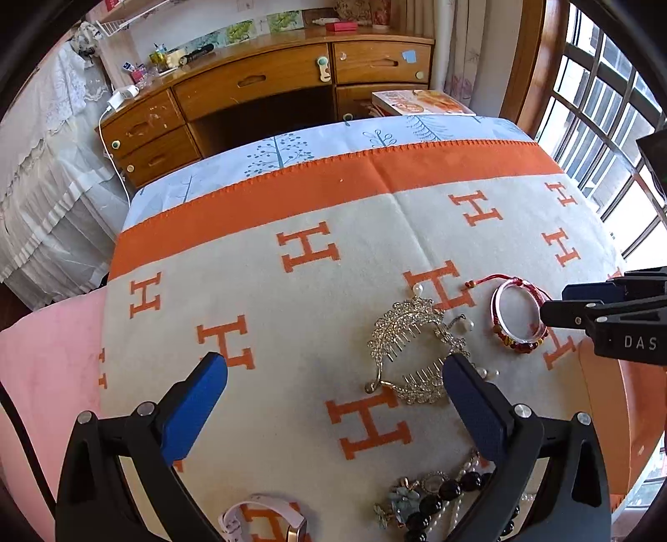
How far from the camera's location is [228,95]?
0.587m

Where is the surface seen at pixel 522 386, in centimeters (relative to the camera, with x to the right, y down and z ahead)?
(14.5, 7.9, 14.4)

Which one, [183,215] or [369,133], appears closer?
[183,215]

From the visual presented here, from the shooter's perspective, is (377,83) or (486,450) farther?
(377,83)

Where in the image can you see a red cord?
(519, 315)

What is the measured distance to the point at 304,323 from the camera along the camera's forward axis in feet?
0.604

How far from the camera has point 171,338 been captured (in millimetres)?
186

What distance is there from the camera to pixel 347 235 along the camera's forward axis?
0.707 ft

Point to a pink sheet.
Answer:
[46,375]

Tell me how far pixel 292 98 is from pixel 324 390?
85.5 centimetres

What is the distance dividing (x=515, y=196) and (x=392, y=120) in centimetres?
20.0

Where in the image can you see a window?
(605, 104)

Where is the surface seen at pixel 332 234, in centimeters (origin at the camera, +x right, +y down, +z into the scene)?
(0.0, -4.2, 21.8)

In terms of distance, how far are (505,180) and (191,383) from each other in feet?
1.128

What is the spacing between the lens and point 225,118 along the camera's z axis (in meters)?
0.687

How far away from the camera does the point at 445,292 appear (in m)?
0.185

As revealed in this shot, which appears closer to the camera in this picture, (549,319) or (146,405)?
(146,405)

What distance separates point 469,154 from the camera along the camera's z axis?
261mm

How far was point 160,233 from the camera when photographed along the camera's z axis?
0.797 feet

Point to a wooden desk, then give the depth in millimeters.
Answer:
[271,88], 602 millimeters

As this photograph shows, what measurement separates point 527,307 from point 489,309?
1.62 inches

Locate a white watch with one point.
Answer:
(267, 517)
